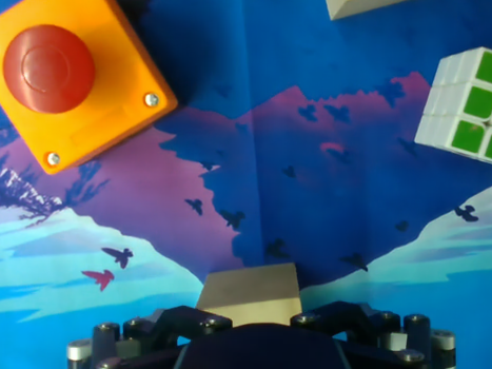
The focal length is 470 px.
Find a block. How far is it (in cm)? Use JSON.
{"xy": [251, 294], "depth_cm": 26.6}
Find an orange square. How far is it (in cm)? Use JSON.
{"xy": [69, 136], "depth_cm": 24.0}
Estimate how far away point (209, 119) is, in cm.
30.3
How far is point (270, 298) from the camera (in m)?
0.26
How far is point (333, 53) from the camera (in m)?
0.30
